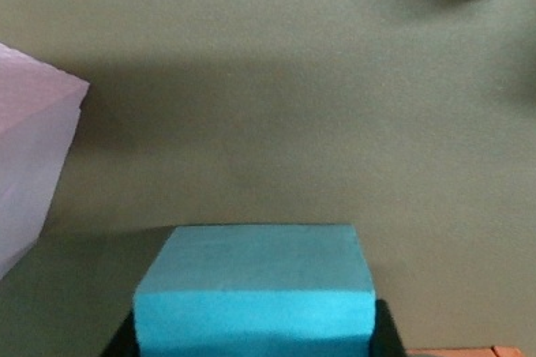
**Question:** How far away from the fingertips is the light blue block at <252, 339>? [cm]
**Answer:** The gap is 3.4cm.

